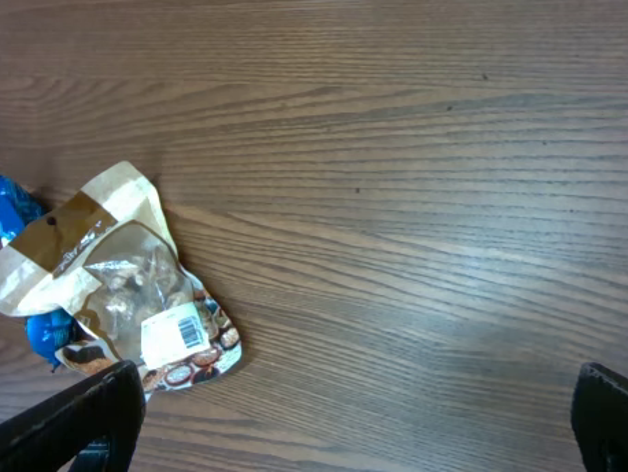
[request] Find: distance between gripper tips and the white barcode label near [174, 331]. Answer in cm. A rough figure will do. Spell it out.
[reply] thirty centimetres
